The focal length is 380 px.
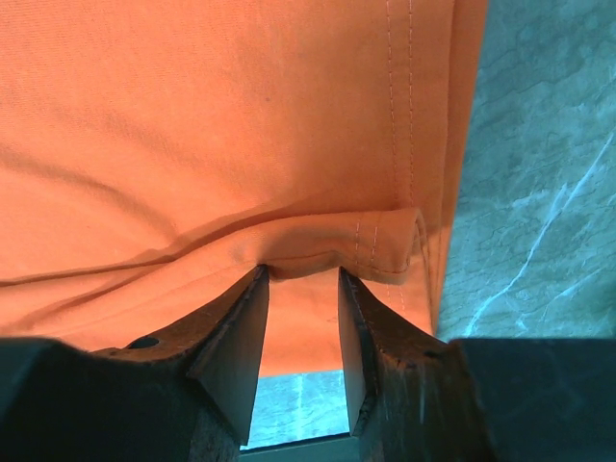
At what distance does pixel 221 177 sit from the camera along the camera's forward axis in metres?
0.134

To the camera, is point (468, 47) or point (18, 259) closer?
point (468, 47)

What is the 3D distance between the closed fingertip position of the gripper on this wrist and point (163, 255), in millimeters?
61

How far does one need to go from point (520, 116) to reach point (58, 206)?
0.558 feet

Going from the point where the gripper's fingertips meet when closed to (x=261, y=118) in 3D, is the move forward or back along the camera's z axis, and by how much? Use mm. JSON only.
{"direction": "back", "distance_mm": 28}

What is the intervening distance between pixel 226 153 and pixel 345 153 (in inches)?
1.58

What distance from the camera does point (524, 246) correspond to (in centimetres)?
16.3

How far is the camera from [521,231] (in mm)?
158

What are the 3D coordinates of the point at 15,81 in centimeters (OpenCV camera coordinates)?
(-9.1, -4.5, 11.3)

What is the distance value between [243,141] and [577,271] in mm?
161

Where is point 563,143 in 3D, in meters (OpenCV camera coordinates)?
(0.088, -0.030, 0.132)

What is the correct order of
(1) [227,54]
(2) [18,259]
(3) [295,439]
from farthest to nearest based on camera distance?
1. (3) [295,439]
2. (2) [18,259]
3. (1) [227,54]

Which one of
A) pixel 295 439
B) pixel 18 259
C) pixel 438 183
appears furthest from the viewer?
pixel 295 439

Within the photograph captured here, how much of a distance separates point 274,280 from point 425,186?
73 millimetres

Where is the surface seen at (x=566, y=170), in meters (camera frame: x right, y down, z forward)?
(0.093, -0.022, 0.139)

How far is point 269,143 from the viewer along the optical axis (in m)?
0.126

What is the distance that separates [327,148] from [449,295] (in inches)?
4.00

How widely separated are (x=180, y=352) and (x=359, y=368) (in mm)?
36

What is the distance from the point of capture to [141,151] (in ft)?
0.418

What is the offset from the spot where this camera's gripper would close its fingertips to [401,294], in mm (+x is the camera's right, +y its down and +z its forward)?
(43, 10, 18)

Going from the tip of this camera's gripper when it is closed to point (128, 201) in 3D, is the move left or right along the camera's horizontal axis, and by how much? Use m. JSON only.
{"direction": "left", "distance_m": 0.065}

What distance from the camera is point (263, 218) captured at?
14.6cm

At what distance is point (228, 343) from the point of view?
0.087 m

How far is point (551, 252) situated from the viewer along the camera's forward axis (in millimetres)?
166

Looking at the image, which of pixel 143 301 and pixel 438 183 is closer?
pixel 438 183

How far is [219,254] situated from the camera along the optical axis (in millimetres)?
152

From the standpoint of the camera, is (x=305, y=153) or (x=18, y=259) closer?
(x=305, y=153)
